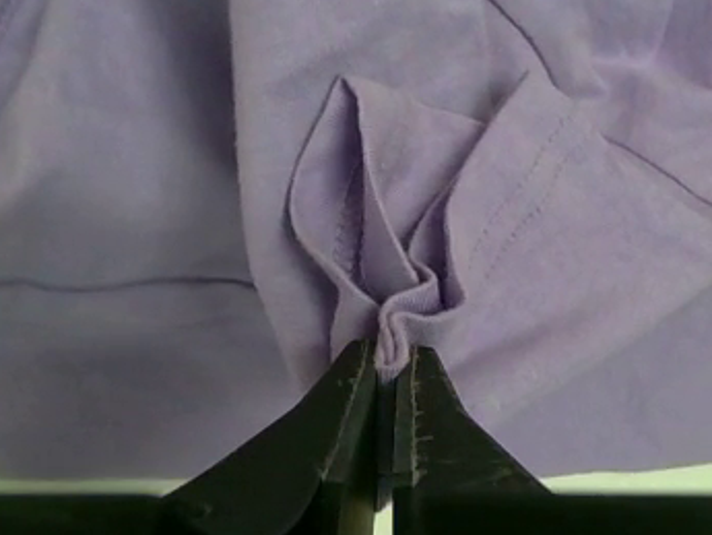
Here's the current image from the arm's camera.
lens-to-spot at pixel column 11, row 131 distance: 18.5 centimeters.
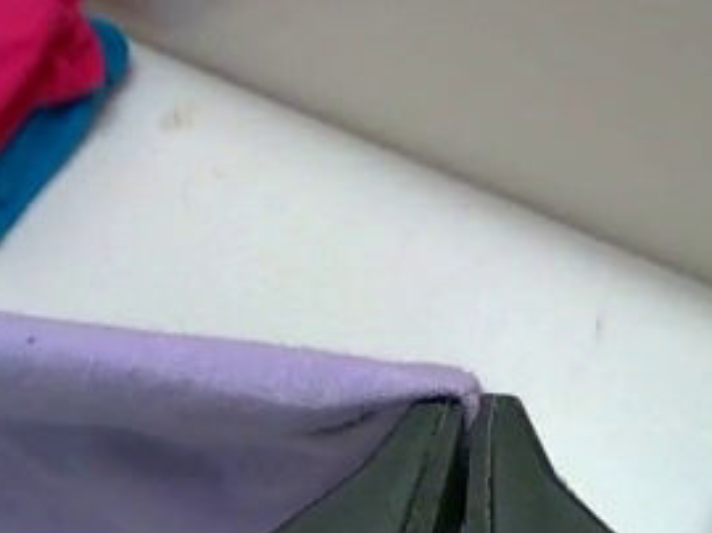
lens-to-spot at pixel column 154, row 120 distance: 87.4 centimeters.
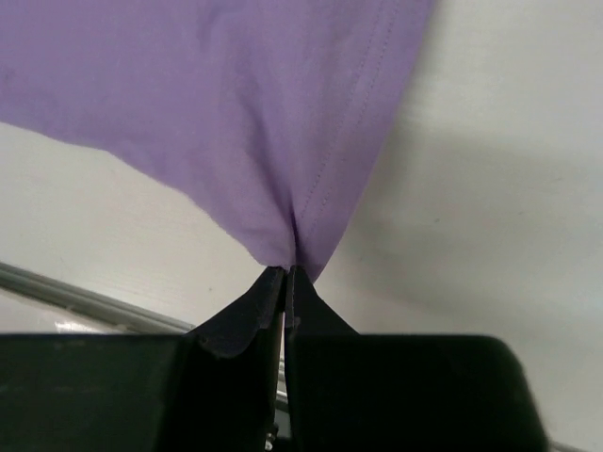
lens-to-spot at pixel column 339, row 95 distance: 17.8 centimeters.
